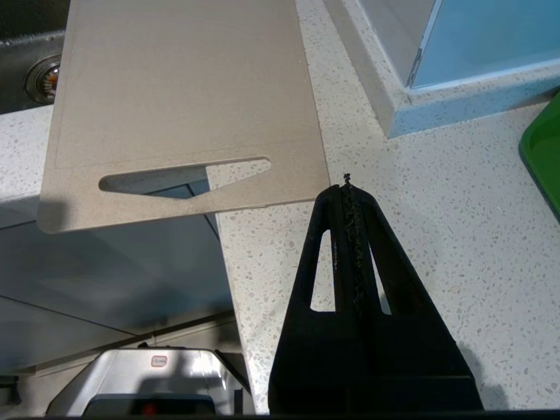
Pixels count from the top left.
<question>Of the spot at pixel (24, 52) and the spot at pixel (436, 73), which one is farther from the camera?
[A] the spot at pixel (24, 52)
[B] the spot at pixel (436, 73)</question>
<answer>A</answer>
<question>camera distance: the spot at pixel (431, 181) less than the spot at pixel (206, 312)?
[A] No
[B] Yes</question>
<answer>B</answer>
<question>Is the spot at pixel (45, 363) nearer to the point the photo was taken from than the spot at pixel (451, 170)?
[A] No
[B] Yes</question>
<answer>A</answer>
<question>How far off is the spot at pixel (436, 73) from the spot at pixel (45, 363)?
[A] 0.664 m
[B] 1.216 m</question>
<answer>B</answer>
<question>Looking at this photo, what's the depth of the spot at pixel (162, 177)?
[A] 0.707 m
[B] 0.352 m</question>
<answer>B</answer>
